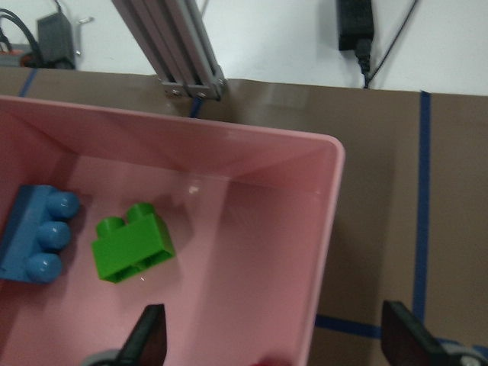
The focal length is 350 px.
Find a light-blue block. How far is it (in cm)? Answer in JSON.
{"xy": [36, 232], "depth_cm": 34.3}
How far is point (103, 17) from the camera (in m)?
0.594
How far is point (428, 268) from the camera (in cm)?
30.3
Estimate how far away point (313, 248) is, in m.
0.322
